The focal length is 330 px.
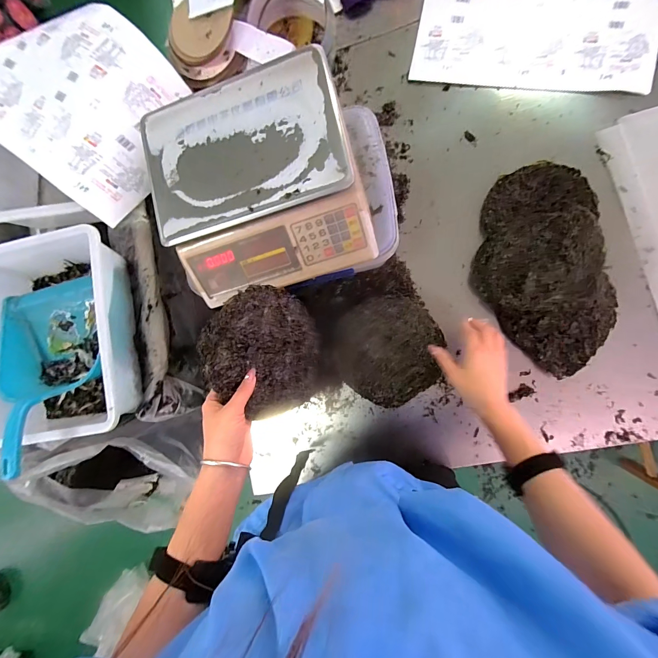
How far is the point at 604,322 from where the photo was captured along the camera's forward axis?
2.105 ft

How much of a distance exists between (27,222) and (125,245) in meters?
0.236

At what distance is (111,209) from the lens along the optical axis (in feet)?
1.874

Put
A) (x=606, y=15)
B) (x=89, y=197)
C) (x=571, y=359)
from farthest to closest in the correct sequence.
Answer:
(x=606, y=15)
(x=571, y=359)
(x=89, y=197)

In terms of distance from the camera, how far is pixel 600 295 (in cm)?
63.5

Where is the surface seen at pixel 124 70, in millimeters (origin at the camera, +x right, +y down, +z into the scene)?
(-364, -462, 589)

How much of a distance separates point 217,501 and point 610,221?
840mm

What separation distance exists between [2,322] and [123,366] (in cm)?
26.9

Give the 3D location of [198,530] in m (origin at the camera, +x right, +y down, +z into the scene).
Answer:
(-0.136, 0.211, 0.345)

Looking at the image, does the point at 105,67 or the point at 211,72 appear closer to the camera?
the point at 105,67

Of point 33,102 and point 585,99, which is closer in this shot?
point 33,102

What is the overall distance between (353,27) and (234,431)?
0.956m

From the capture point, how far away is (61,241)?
71.0 centimetres

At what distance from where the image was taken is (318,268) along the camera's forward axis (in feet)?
1.832

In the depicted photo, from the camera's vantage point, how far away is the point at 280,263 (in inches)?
22.00

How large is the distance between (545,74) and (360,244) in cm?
60.5

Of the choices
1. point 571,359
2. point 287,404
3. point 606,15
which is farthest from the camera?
point 606,15

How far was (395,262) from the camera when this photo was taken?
0.724 meters

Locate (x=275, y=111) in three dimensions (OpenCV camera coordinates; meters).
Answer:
(-0.080, -0.325, 0.494)

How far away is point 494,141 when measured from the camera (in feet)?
2.340

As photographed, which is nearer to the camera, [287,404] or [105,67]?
[287,404]

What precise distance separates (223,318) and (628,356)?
751 millimetres

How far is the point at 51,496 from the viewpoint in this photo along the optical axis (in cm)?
90.2
